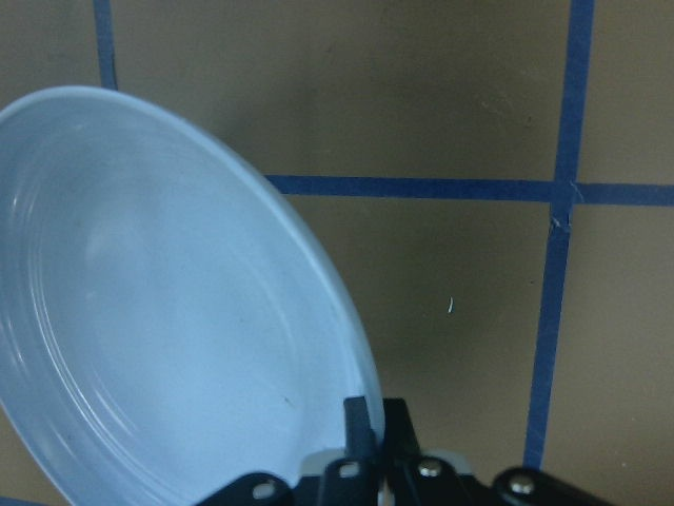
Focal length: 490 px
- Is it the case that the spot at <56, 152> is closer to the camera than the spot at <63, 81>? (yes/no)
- Yes.
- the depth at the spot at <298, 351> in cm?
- Approx. 16.8 centimeters.
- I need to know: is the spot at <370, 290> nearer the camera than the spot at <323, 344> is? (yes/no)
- No.
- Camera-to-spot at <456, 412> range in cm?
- Approx. 26.8 centimeters.
